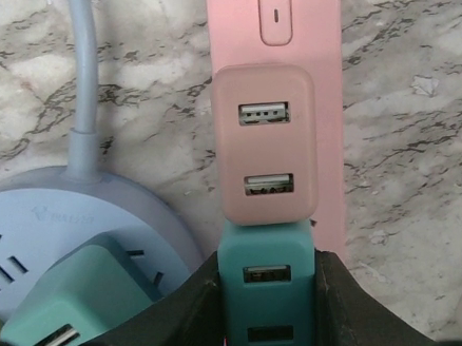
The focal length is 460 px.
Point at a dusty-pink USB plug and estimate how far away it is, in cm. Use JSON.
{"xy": [265, 146], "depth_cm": 11.4}
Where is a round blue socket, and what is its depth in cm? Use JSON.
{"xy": [4, 251], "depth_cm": 15.9}
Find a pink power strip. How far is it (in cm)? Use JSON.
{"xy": [272, 8], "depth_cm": 14.4}
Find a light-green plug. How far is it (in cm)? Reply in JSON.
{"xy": [66, 310], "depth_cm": 12.0}
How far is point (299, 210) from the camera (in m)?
0.119
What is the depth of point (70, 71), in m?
0.171
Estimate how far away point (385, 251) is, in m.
0.210
